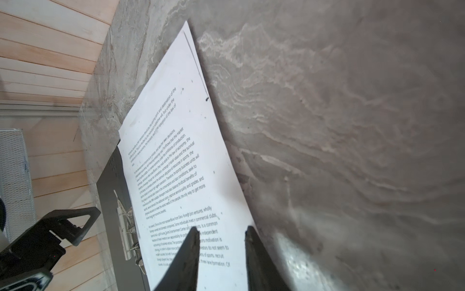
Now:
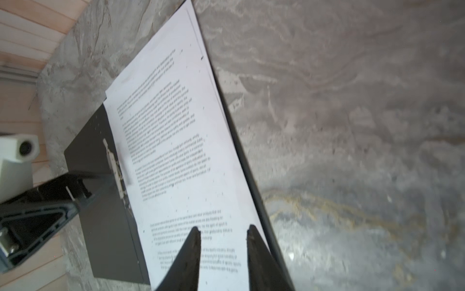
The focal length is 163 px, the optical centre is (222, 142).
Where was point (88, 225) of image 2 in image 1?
[115, 259]
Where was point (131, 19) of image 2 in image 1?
[130, 65]
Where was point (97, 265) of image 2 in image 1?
out of view
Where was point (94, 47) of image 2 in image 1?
[107, 91]
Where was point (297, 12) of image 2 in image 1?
[331, 61]
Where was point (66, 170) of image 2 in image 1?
[98, 200]
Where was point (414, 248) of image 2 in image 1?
out of view
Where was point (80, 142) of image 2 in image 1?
[105, 179]
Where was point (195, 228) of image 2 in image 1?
on the gripper
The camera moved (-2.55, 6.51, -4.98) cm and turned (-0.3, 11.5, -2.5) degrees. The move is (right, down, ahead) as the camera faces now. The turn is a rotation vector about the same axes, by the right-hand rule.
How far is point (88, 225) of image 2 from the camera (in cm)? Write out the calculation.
Same point in image 1: (115, 259)
Lens distortion: small, but non-square pixels can throw off triangulation
Depth by eye ≈ 38.2 cm
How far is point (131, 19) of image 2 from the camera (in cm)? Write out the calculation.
Same point in image 1: (130, 65)
Lens distortion: small, but non-square pixels can throw off triangulation
Depth by eye ≈ 23.7 cm
